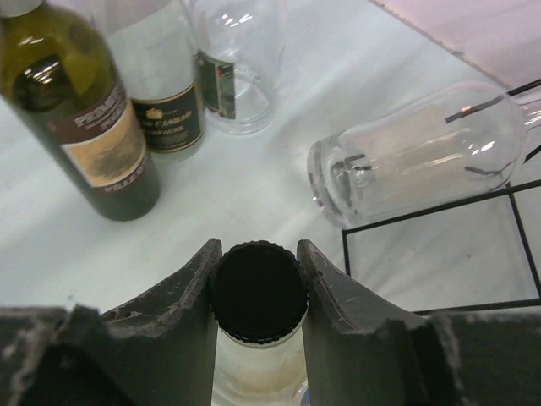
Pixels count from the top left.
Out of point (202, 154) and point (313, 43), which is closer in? point (202, 154)
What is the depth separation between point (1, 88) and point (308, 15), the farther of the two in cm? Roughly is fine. approx. 33 centimetres
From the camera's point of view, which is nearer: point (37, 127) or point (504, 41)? point (37, 127)
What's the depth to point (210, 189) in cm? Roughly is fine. approx. 40 centimetres
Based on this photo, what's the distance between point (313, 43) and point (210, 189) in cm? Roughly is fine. approx. 27 centimetres
